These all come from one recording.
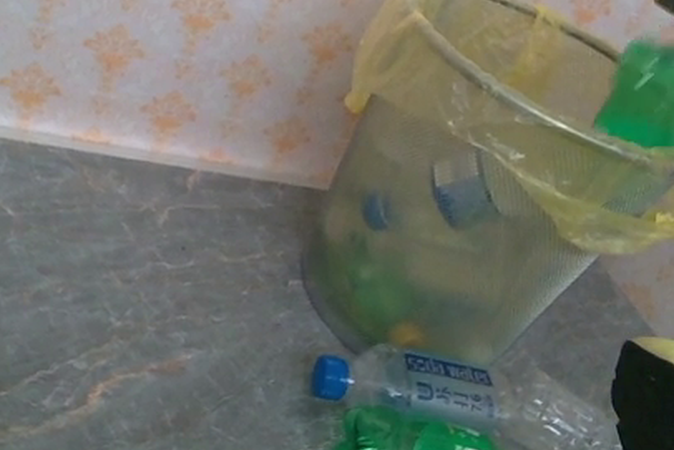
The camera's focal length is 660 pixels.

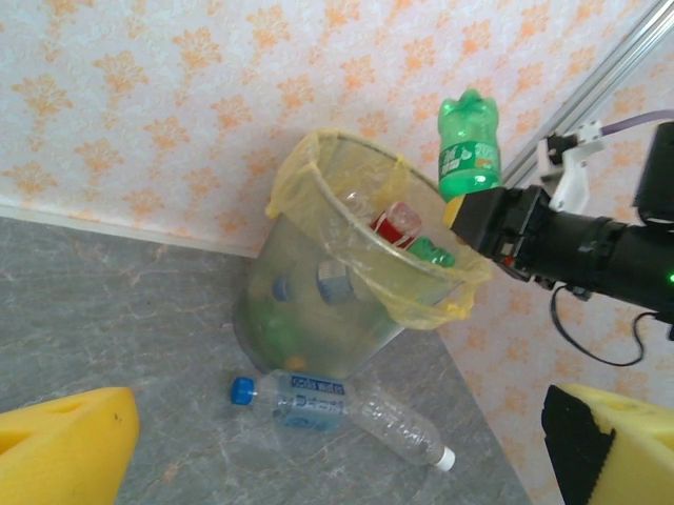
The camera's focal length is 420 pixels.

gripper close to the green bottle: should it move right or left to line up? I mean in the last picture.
right

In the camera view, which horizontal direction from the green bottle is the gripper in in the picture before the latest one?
left

